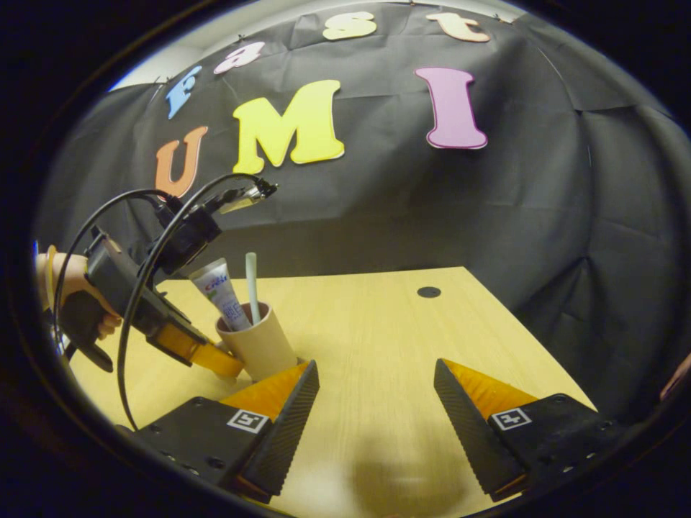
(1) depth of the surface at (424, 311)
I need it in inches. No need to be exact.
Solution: Approx. 16 in.
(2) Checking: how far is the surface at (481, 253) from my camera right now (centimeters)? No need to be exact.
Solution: Approx. 56 cm.
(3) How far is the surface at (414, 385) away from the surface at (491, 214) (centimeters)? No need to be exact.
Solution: Approx. 52 cm.
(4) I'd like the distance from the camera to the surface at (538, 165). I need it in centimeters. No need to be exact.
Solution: Approx. 44 cm.
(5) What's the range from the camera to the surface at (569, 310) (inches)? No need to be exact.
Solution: Approx. 19 in.
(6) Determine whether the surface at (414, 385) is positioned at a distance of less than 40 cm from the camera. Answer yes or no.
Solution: Yes.
